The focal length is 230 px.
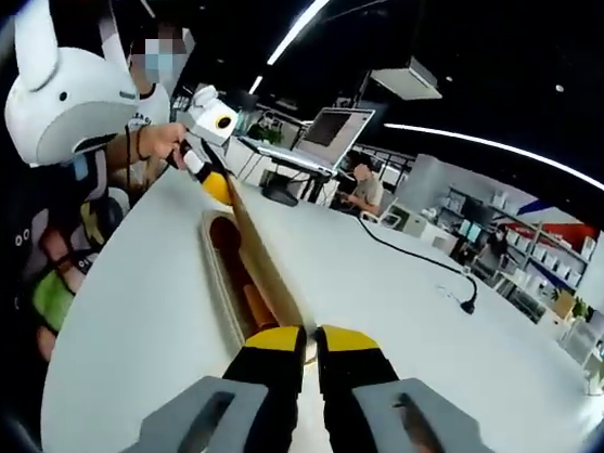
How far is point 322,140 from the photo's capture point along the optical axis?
815 mm

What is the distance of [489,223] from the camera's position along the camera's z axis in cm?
300.9

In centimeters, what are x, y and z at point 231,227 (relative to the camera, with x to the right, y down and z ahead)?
(-9.1, 0.1, 28.8)

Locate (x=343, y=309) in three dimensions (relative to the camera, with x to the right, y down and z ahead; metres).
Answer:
(0.048, 0.098, 0.255)

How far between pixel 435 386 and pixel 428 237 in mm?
3485

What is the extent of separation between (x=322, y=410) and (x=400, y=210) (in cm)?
375.7

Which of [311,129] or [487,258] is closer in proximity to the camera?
[311,129]

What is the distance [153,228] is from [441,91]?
400.7 centimetres

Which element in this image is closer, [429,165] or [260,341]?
[260,341]

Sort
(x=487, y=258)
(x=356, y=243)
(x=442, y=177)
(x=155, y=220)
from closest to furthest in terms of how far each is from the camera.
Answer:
(x=155, y=220)
(x=356, y=243)
(x=487, y=258)
(x=442, y=177)

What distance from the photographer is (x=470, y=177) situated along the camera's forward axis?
13.671 feet

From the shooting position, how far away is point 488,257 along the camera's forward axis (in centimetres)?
327.1

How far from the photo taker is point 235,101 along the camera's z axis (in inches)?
152.71

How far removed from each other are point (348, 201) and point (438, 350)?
7.719 ft

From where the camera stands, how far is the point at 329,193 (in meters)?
2.27

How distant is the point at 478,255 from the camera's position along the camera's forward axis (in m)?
3.37

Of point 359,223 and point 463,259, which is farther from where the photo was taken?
point 463,259

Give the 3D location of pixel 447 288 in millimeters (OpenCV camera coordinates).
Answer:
(371, 163, 488)

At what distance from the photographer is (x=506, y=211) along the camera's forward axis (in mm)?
3452

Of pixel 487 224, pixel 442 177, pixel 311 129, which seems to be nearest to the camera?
pixel 311 129

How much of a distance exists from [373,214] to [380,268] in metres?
2.20

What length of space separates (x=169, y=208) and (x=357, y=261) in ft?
1.12

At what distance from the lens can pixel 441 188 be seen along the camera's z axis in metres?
4.60
